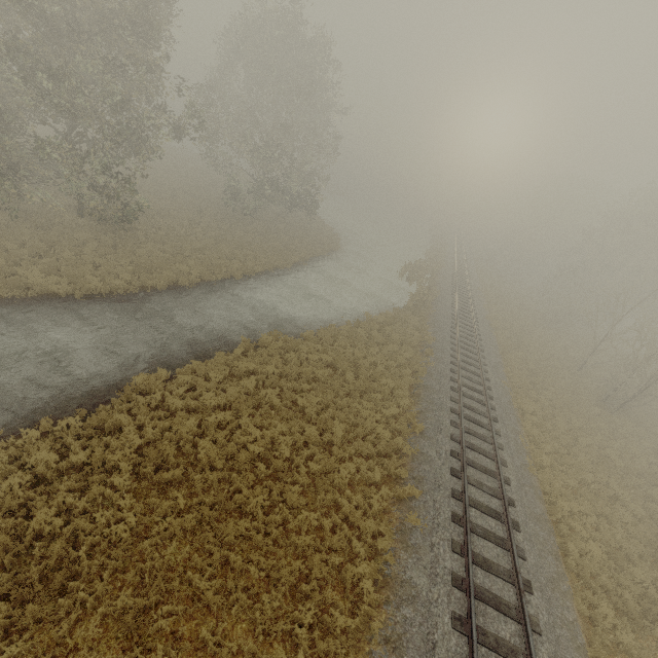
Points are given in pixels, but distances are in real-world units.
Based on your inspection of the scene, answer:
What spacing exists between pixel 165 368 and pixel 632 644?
17.2m

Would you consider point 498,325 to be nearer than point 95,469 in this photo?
No

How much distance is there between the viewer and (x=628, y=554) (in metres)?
12.6

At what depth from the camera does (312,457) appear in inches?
473

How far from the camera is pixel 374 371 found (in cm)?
1784

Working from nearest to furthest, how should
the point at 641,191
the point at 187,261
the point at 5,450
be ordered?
the point at 5,450 < the point at 187,261 < the point at 641,191

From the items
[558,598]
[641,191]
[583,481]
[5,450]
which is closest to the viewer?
[5,450]

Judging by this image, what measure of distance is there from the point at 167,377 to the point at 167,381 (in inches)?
7.1

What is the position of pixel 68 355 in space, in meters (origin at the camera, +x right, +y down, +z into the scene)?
(-9.87, 0.99, 12.46)

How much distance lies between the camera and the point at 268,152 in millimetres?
28781

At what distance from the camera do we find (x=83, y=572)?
710cm

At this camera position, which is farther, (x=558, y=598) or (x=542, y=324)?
(x=542, y=324)

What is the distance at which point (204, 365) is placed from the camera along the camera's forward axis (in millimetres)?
13391

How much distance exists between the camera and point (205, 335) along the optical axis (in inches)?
632

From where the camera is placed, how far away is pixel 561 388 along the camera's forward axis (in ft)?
78.3

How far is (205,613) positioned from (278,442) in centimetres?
521

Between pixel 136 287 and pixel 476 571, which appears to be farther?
pixel 136 287

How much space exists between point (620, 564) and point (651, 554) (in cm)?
273

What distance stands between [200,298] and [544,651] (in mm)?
19250

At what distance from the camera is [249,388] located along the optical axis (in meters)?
13.3
